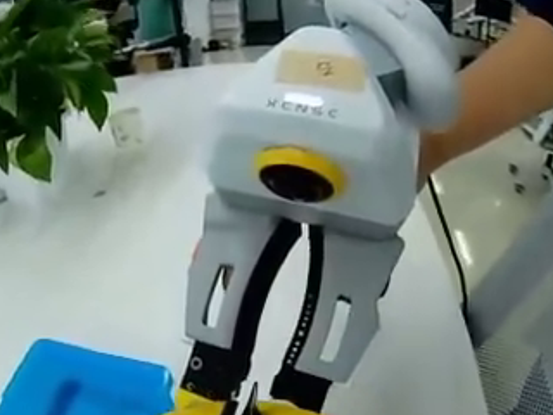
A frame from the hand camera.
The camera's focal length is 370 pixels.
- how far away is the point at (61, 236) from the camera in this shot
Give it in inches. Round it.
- 18in, roughly.
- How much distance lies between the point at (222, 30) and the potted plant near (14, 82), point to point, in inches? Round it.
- 250in or so.
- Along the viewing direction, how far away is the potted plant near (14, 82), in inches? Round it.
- Around 14in.
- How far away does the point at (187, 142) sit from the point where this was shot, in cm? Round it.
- 72cm or so.
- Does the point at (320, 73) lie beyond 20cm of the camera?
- No.
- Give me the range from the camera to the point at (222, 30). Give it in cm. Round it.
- Estimated at 592cm.
